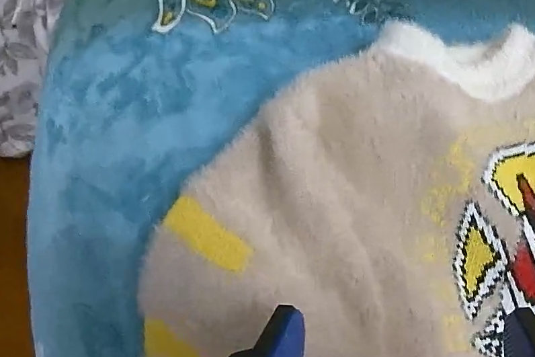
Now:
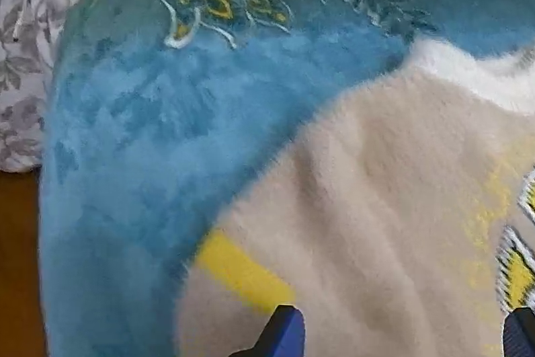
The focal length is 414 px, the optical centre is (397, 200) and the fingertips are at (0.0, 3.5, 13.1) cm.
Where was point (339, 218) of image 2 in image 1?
[296, 187]
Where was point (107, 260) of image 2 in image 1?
[89, 228]
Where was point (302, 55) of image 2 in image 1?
[280, 41]
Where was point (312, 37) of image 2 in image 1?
[290, 25]
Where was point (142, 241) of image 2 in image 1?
[121, 210]
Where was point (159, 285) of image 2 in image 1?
[133, 248]
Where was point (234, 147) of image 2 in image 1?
[211, 124]
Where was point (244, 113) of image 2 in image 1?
[222, 93]
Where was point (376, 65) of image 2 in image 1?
[348, 51]
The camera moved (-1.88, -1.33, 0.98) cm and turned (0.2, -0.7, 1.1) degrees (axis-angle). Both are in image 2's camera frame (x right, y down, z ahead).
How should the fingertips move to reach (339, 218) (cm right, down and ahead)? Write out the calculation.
Match in image 1: (296, 187)
Lens distortion: small
With the camera's turn undone = (296, 187) rotated by (-0.2, 0.7, -1.1) degrees = (301, 190)
Disparity in x = 301 − 339 = -38 px
Pixels from centre = 301 − 397 = -96 px
Depth = (focal length × move right − pixels from centre × move ahead) / disparity = (414 × (-1.88) − (-96) × 0.98) / (-38) = (-778.32 − (-94.08)) / (-38) = -684.24 / (-38) = 18.0 cm
Right of the camera = (x − centre x) × depth / focal length = (339 − 397) × 18.0 / 414 = -2.5 cm
Down from the camera = (y − centre y) × depth / focal length = (218 − 200) × 18.0 / 414 = 0.8 cm
Offset = (right, down, depth) − fingertips = (-2.5, 0.8, 18.0) − (0.0, 3.5, 13.1) = (-2.5, -2.7, 4.9) cm
Between the fingers? no
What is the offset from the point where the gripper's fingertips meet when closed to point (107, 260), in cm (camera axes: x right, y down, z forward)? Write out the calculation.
Match in image 1: (89, 228)
Lens distortion: too large to triangulate
Estimated depth ≈ 18.1 cm
Right of the camera ≈ -15.5 cm
Down from the camera ≈ 3.2 cm
Offset = (right, down, depth) − fingertips = (-15.5, 3.2, 18.1) − (0.0, 3.5, 13.1) = (-15.5, -0.3, 5.0) cm
Between the fingers? no
